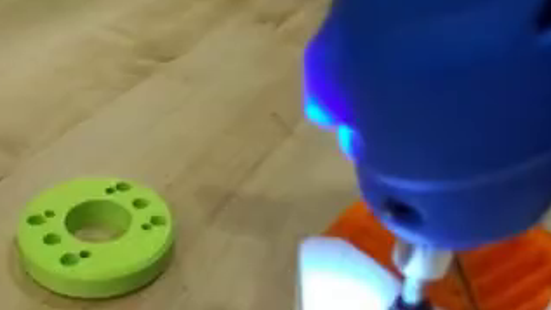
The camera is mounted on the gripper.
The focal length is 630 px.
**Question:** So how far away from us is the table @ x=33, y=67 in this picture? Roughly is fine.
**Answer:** 52cm

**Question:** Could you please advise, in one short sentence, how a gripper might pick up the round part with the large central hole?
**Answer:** Grip it gently by opposite sides of its outer rim and lift it straight up.

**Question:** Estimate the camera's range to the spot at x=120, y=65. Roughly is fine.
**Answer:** 55cm

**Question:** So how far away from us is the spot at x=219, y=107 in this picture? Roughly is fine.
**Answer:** 52cm

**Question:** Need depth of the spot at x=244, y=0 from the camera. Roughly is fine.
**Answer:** 71cm

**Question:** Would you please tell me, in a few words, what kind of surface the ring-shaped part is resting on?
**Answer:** A light brown, wood-look surface

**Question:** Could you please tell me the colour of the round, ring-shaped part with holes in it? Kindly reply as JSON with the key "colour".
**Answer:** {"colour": "lime green"}

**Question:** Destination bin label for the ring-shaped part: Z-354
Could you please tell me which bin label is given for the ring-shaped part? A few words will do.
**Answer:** Bin Z-354

